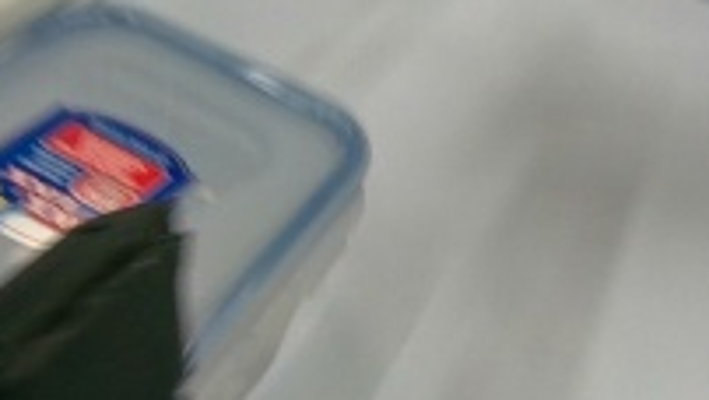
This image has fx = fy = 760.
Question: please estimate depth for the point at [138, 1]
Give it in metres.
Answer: roughly 0.299 m

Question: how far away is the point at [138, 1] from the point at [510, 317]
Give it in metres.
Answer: roughly 0.185 m

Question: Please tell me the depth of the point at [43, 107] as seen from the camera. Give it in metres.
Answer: roughly 0.174 m

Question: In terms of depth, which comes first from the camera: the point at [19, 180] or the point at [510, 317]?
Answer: the point at [19, 180]

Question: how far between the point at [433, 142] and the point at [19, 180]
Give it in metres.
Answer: roughly 0.149 m

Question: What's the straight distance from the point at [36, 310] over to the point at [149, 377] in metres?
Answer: roughly 0.015 m

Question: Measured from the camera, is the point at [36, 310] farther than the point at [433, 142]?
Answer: no

